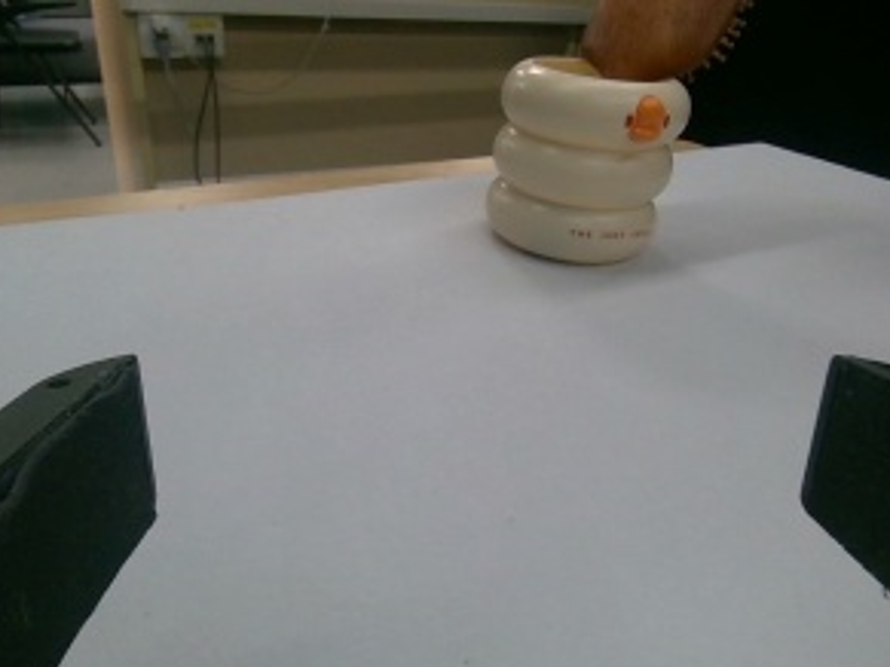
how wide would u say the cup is Just about 0.097 m.
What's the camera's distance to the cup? 0.353 m.
